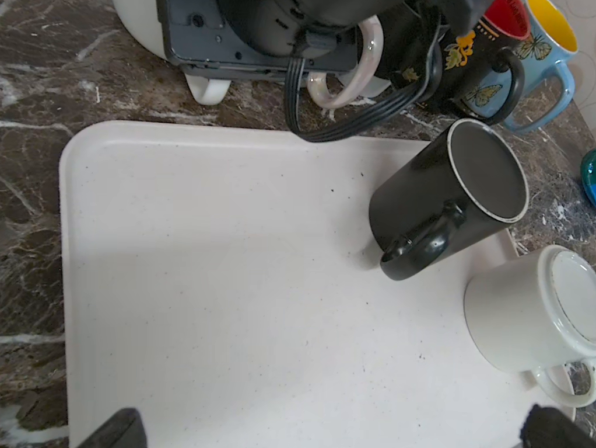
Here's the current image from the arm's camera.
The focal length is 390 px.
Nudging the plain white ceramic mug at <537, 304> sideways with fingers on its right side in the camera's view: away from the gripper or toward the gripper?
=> toward the gripper
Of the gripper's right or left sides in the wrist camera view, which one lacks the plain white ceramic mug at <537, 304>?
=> left
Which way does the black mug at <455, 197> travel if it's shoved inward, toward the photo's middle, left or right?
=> left
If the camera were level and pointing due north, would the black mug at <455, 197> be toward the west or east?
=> east
